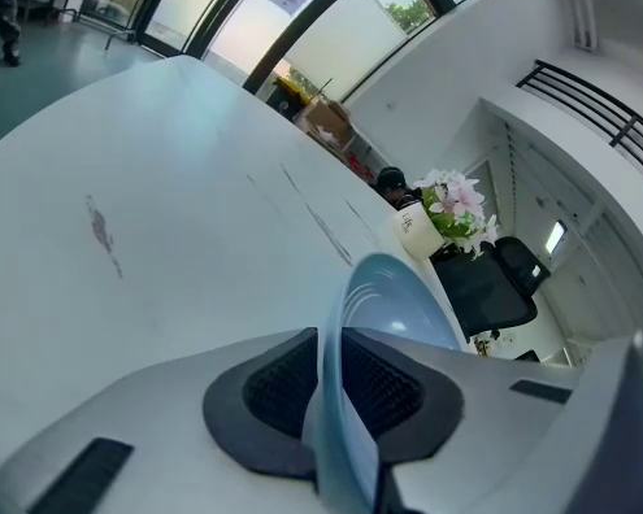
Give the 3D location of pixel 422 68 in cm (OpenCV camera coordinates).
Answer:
(113.1, -209.3, 144.3)

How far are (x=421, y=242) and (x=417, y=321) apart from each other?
0.785ft

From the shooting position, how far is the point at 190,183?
0.380 feet

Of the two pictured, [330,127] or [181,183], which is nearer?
[181,183]

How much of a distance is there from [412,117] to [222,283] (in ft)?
9.15

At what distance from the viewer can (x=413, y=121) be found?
1.98 m

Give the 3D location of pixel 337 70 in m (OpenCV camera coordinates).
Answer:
(0.159, -2.123, 1.662)

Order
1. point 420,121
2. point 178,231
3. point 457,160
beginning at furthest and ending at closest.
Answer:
1. point 457,160
2. point 420,121
3. point 178,231

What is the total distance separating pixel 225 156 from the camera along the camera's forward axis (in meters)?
0.15

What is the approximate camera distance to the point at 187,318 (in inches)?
3.28

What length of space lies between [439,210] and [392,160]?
8.407ft

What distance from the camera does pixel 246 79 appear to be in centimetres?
161.0

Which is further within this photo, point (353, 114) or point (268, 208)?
point (353, 114)

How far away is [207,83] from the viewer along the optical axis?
184mm

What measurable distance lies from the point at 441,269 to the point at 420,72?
88.27 inches

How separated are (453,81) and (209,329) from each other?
3.07m

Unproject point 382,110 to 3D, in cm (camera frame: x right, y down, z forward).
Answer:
(71.2, -170.4, 186.2)

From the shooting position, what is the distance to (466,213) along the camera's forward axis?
30.7 centimetres

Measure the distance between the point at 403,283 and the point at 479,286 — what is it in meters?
0.92

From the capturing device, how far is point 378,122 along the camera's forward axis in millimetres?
1978

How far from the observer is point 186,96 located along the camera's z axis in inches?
5.77

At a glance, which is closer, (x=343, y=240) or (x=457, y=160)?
(x=343, y=240)

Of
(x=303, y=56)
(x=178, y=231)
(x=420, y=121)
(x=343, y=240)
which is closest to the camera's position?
(x=178, y=231)
